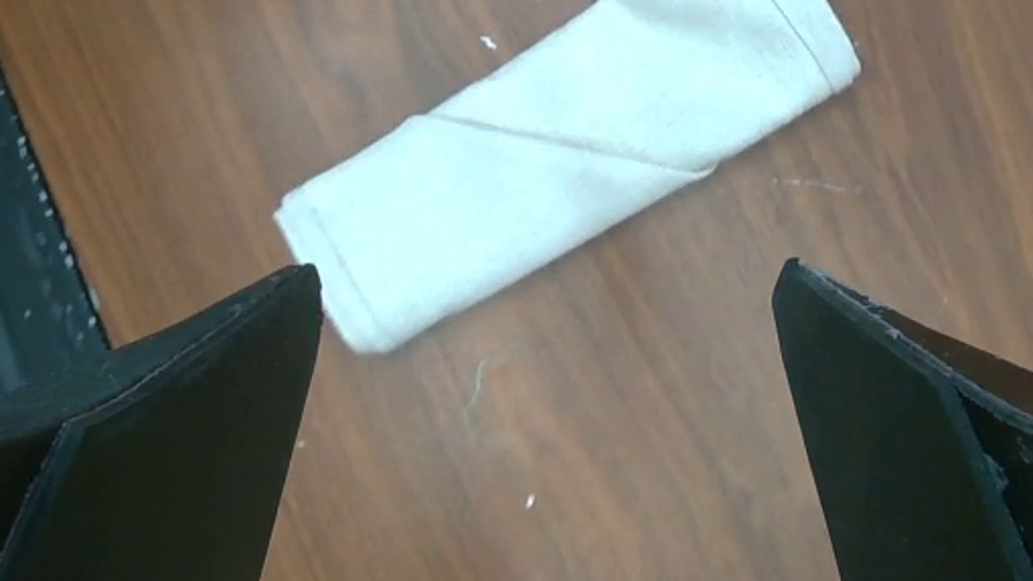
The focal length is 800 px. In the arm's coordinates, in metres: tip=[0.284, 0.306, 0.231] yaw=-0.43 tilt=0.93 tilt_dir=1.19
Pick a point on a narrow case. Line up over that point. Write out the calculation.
Narrow case: pixel (578, 142)
Going straight down, the gripper lands at: (577, 250)
Gap right in the image ≈ 0.001 m
Gap up in the image ≈ 0.048 m
Image right, in the arm's axes = (cos(yaw), sin(yaw)) = (cos(-0.43), sin(-0.43)) = (0.909, -0.417)
Image up, in the arm's axes = (-sin(yaw), cos(yaw)) = (0.417, 0.909)
Move = gap right × image right + gap up × image up = 0.001 × (0.909, -0.417) + 0.048 × (0.417, 0.909) = (0.021, 0.043) m
Target = tip + move = (0.284, 0.306) + (0.021, 0.043) = (0.305, 0.349) m
Length of the move = √(0.021² + 0.043²) = 0.048 m
Already lined up (within 0.02 m)? 0.048 ≥ 0.02, so no
